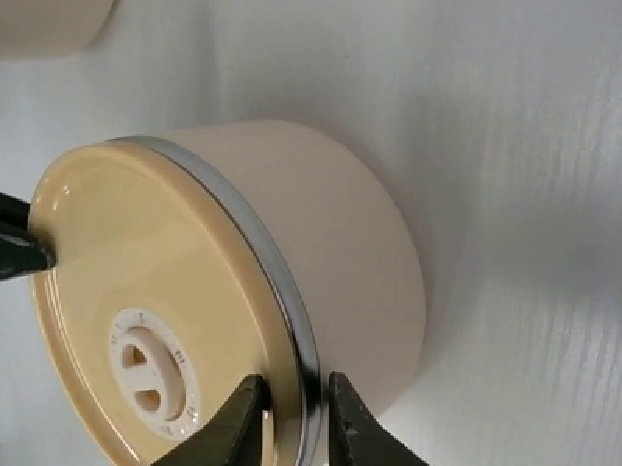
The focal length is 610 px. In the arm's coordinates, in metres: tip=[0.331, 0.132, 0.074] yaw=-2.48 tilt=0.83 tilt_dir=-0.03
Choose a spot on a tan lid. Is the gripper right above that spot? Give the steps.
Tan lid: pixel (159, 310)
Going straight down, the gripper lands at: (385, 330)
Offset right in the image ~ -0.043 m
Offset up in the image ~ 0.010 m
Image right, in the arm's axes = (cos(yaw), sin(yaw)) = (cos(-2.48), sin(-2.48)) = (-0.789, -0.614)
Image up, in the arm's axes = (-sin(yaw), cos(yaw)) = (0.614, -0.789)
Move = offset right * image right + offset up * image up = -0.043 * (-0.789, -0.614) + 0.010 * (0.614, -0.789) = (0.040, 0.019) m
Goal = tip + move = (0.331, 0.132) + (0.040, 0.019) = (0.371, 0.151) m
Length of the move = sqrt(0.040**2 + 0.019**2) = 0.044 m
Lined up (within 0.02 m)? 0.044 >= 0.02, so no
